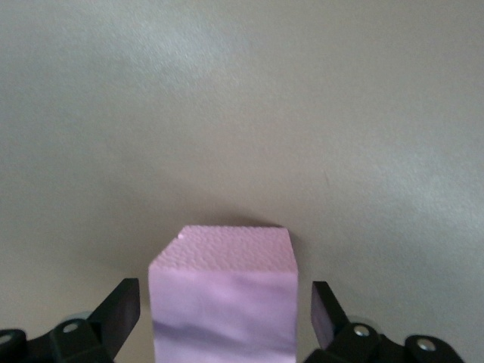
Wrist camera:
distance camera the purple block 4.4in
